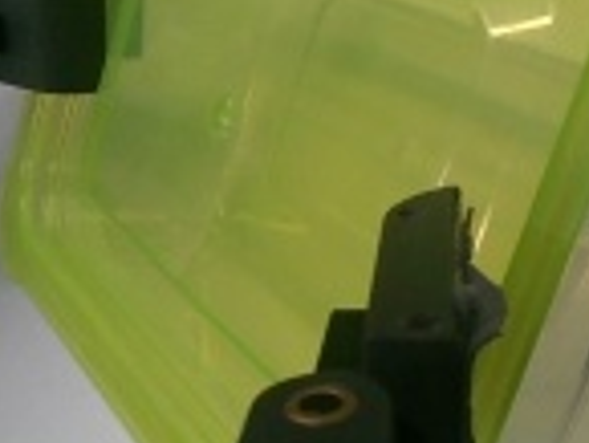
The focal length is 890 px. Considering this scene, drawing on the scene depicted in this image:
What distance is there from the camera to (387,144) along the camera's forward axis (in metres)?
0.17

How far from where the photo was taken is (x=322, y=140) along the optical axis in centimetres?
18.4

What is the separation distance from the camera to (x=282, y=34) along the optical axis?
187mm

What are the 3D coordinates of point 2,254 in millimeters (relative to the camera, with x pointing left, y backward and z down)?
(89, -298, 10)

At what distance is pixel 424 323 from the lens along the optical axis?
7.5 centimetres

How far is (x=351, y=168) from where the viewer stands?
17.8 cm

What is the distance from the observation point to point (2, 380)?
28.1 cm

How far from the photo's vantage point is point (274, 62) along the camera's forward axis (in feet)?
0.62

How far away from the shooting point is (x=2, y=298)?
0.30 meters

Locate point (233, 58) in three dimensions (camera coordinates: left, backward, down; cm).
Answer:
(1.2, -19.9, -3.6)

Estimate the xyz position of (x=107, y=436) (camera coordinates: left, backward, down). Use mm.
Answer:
(46, -237, 55)

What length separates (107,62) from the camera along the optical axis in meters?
0.21
